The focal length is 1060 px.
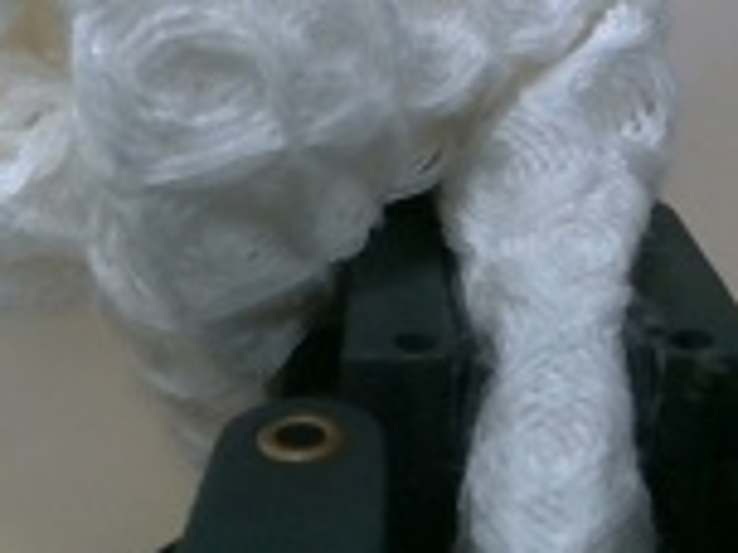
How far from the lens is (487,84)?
8.9 cm

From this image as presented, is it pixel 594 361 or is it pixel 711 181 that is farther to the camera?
pixel 711 181

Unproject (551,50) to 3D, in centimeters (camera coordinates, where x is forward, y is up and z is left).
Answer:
(8.9, 1.9, -1.6)

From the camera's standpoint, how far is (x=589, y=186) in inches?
3.47

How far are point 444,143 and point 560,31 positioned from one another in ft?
0.045

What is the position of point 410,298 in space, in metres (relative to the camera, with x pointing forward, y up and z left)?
(0.085, -0.002, -0.003)

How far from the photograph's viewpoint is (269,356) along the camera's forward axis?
0.092 m

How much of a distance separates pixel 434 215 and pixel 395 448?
25 mm

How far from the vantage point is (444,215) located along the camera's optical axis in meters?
0.093

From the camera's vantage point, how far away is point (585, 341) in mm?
81

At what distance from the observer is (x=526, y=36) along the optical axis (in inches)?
3.45

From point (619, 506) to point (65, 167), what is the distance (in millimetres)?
49

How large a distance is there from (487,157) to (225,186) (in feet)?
0.077

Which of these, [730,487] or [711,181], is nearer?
[730,487]

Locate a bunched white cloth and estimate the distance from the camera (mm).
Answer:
(245, 99), 78 mm

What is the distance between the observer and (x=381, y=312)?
0.084m

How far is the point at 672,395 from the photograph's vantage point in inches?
3.07
